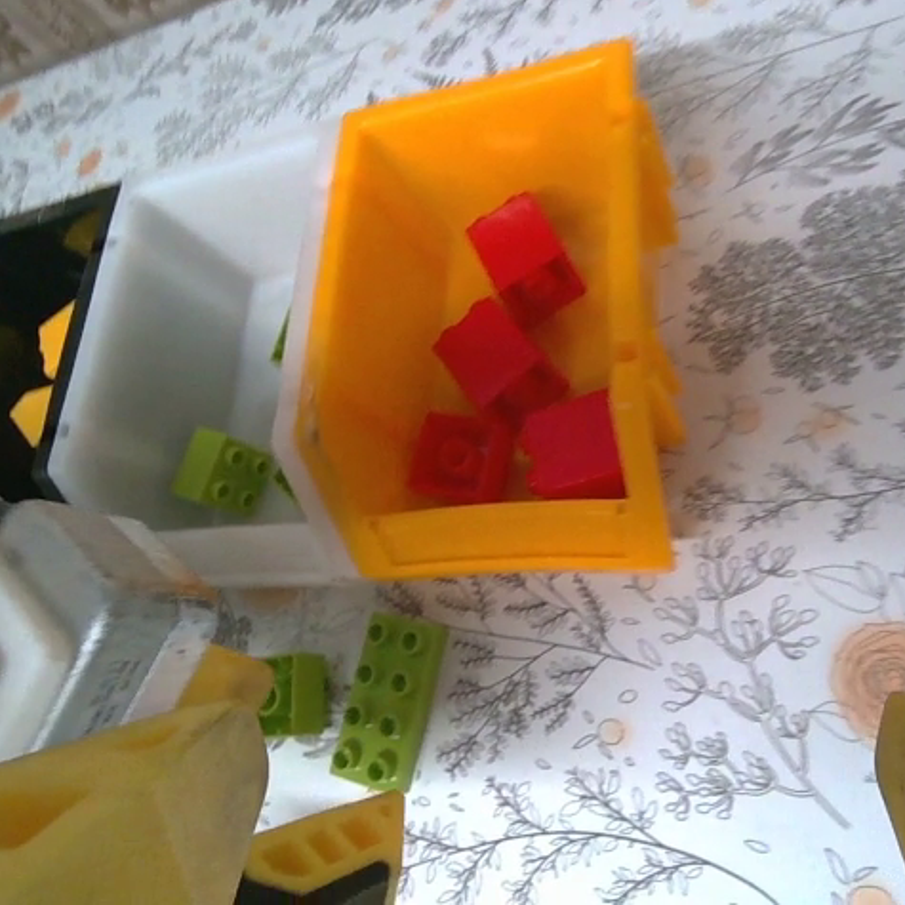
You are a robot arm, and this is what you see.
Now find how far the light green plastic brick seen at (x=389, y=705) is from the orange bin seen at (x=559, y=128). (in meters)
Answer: Just about 0.231 m.
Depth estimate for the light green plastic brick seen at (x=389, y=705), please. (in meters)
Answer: 0.285 m.
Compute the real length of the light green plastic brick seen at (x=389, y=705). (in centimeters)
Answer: About 6.2 cm.
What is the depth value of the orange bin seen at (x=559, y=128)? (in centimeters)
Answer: The orange bin seen at (x=559, y=128) sits about 28.5 cm away.
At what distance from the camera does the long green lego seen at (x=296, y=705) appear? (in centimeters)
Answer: 28.5 cm, roughly.
